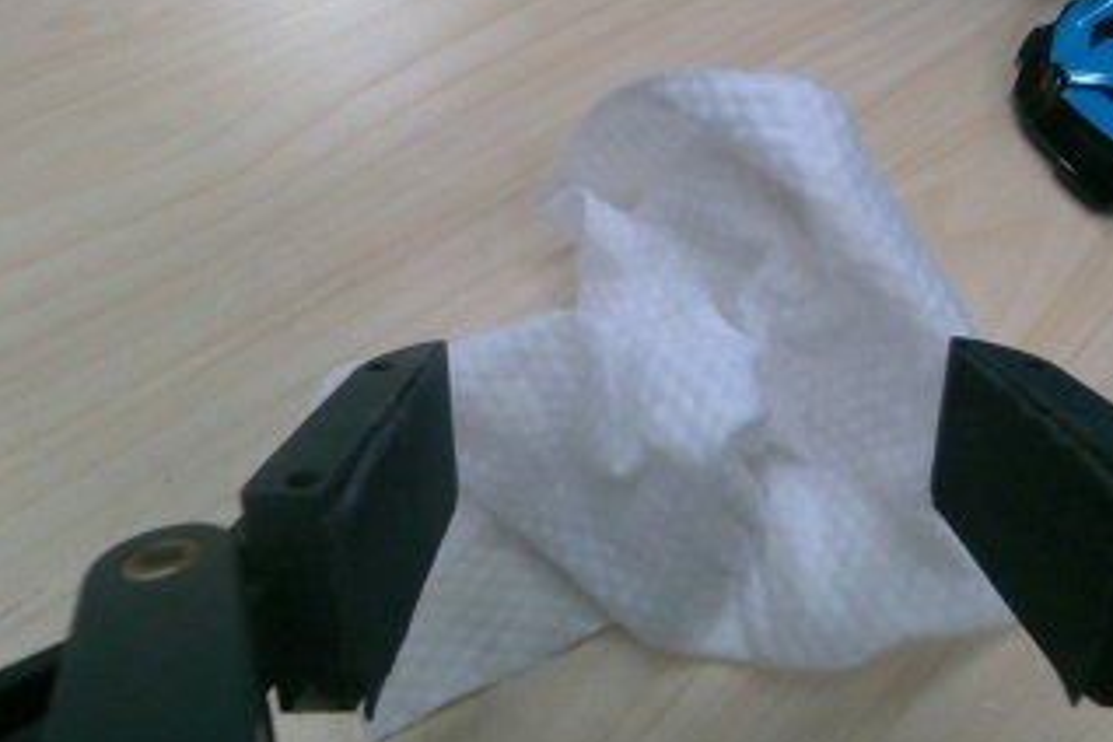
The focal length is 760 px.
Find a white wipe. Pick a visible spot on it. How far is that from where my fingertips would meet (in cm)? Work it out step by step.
Where the fingertips would meet: pixel (688, 394), depth ≈ 11.4 cm
White wipe: pixel (698, 414), depth ≈ 11.0 cm
Ahead = object depth - fingertip depth = 11.0 - 11.4 = -0.4 cm
Right of the fingertips ≈ 0.1 cm
Down from the fingertips ≈ 0.3 cm
Straight-line distance = √(ahead² + right² + down²) = √((-0.4)² + 0.1² + 0.3²) = 0.5 cm
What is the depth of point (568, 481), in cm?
13.1
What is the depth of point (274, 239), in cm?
16.4
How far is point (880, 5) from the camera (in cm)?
22.4
